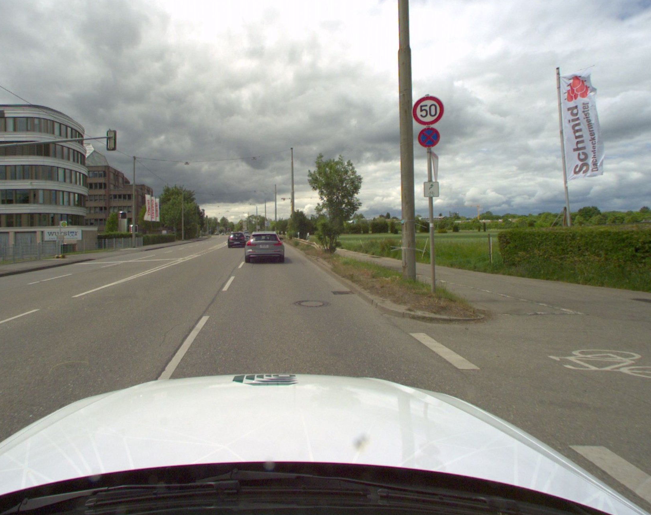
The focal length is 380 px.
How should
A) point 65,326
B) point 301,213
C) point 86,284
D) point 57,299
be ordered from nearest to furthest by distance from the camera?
point 65,326, point 57,299, point 86,284, point 301,213

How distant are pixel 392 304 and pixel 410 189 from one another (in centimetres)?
308

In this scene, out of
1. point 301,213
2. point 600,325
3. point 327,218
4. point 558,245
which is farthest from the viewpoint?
point 301,213

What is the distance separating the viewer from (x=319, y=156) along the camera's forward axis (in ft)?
63.7

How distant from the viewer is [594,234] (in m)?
14.0

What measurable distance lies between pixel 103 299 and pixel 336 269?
281 inches

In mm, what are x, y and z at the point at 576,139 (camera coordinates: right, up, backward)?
(9287, 4468, -16229)

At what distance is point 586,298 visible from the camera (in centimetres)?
1064

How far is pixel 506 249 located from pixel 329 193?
7.86 m

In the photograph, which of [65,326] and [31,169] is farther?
[31,169]

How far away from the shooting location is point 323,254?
64.4 feet

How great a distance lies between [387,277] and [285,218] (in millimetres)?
59777

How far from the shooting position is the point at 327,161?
2015 cm

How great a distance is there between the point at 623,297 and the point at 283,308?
28.1ft

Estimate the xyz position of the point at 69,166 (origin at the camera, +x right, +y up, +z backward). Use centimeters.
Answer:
(-3962, 1368, -5268)

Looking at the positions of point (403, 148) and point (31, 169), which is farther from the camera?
point (31, 169)

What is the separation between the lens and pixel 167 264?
17.4 m

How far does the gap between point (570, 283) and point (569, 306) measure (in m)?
5.50

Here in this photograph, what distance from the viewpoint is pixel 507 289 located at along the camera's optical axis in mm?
12211

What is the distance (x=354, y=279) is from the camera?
10658 millimetres

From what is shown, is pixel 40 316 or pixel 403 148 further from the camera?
pixel 403 148

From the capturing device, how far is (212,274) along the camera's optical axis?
13.2 metres

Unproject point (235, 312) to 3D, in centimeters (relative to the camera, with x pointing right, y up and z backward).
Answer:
(-176, -103, -721)
